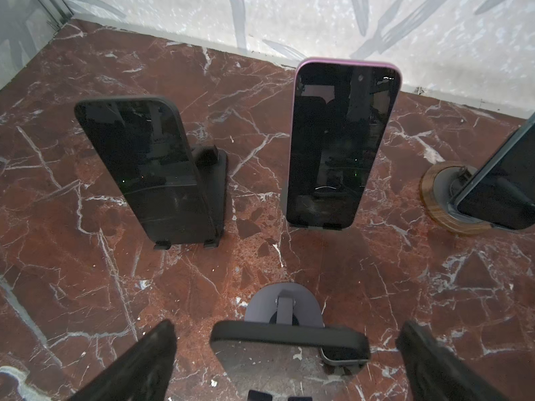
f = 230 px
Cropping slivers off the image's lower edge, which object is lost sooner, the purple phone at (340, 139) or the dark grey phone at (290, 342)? the dark grey phone
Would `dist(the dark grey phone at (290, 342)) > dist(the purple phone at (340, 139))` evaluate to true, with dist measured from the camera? no
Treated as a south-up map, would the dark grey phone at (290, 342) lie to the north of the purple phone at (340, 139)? yes
